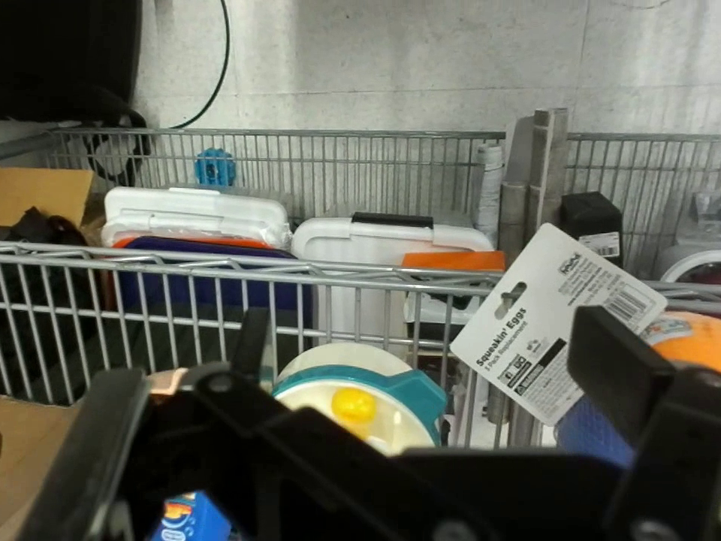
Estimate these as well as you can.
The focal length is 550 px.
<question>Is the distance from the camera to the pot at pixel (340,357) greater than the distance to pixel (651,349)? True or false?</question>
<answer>true</answer>
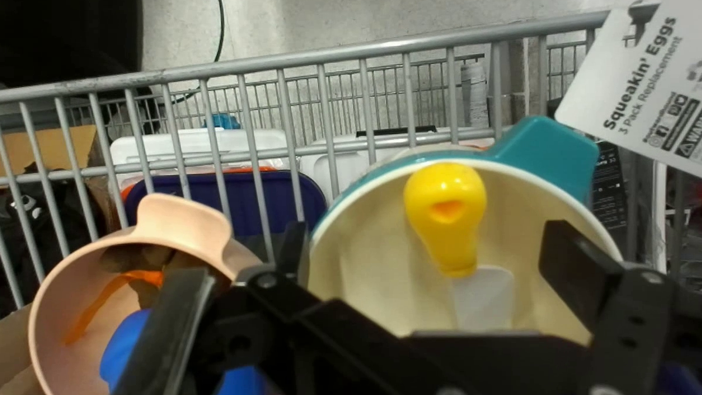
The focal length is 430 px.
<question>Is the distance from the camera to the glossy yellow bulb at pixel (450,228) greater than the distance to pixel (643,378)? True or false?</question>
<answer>true</answer>
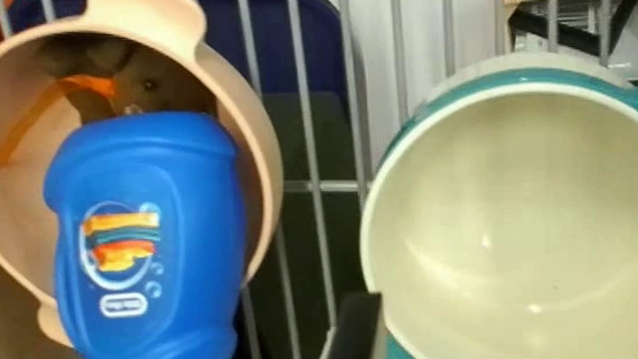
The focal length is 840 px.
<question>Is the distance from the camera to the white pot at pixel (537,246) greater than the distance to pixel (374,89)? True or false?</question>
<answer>false</answer>
